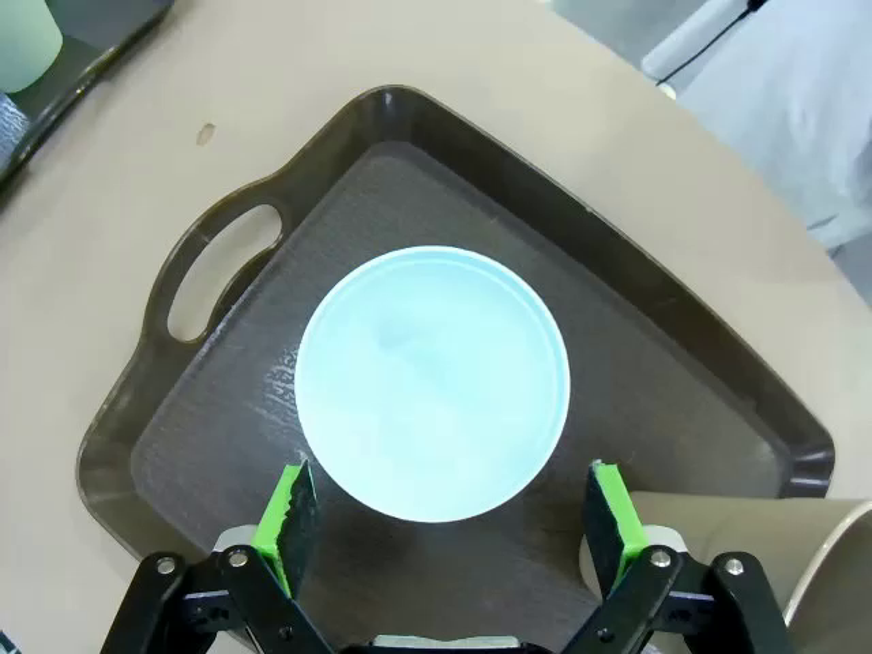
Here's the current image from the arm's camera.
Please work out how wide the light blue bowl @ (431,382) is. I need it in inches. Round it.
Maybe 4 inches.
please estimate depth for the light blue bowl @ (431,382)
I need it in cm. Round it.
20 centimeters or so.
